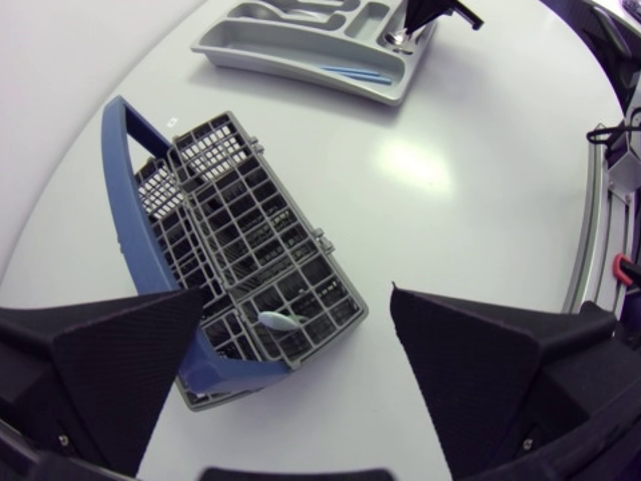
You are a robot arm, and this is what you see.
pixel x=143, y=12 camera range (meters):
0.45
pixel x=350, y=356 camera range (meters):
0.29
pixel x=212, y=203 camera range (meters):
0.23
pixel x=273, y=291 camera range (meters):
0.20
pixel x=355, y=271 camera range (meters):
0.32
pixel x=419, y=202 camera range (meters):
0.33
